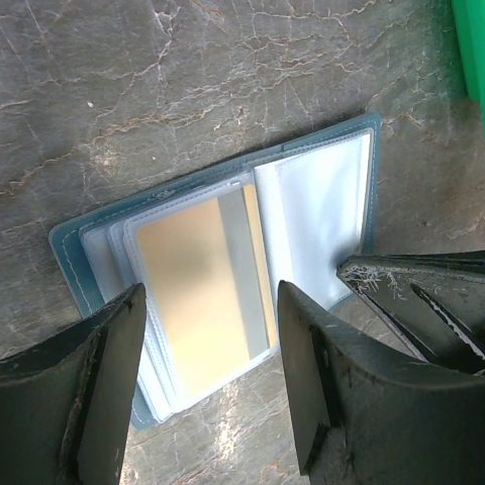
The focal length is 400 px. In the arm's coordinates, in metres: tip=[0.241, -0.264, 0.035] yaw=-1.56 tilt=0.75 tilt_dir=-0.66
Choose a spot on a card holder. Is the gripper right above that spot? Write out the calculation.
Card holder: pixel (210, 239)
Spot straight below the gripper: (186, 278)
Offset right in the image: about 0.011 m
Offset up in the image: about 0.016 m
Image right, in the arm's axes = (cos(yaw), sin(yaw)) = (cos(-1.56), sin(-1.56)) = (0.011, -1.000)
Image up, in the arm's axes = (-sin(yaw), cos(yaw)) = (1.000, 0.011)
Move = offset right * image right + offset up * image up = 0.011 * (0.011, -1.000) + 0.016 * (1.000, 0.011) = (0.016, -0.011) m
New position = tip + move = (0.241, -0.264) + (0.016, -0.011) = (0.257, -0.275) m
Distance to move = sqrt(0.016^2 + (-0.011)^2) = 0.019 m
Lined up (within 0.02 m)? 0.019 < 0.02, so yes
